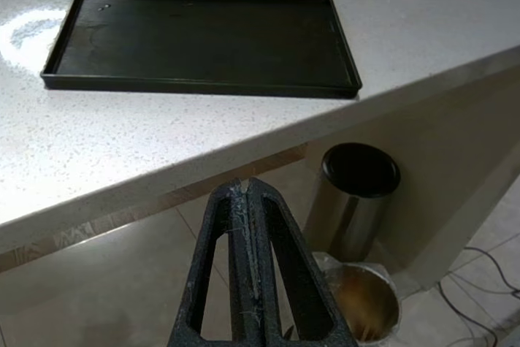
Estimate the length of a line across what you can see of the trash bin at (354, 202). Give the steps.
Actual span ≈ 18.4 cm
Opposite edges: (316, 188), (382, 213)
Span in pixels = √((382 − 316)² + (213 − 188)²) = 71 px
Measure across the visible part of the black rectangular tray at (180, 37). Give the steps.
Actual span ≈ 36.0 cm
Opposite edges: (59, 33), (346, 43)
Span in pixels = √((346 − 59)² + (43 − 33)²) = 287 px
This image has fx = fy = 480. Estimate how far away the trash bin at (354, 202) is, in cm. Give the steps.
Depth = focal length × actual span / span in pixels = 480 × 18.4 / 71 = 124.4 cm
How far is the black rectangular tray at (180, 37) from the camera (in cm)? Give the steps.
Depth = focal length × actual span / span in pixels = 480 × 36.0 / 287 = 60.2 cm
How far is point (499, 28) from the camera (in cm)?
67.5
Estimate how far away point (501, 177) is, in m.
1.039
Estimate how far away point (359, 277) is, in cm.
107.4
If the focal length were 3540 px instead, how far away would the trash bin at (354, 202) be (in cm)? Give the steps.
Depth = focal length × actual span / span in pixels = 3540 × 18.4 / 71 = 917.4 cm
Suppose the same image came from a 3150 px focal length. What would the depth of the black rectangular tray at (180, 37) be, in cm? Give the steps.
Depth = focal length × actual span / span in pixels = 3150 × 36.0 / 287 = 395.1 cm
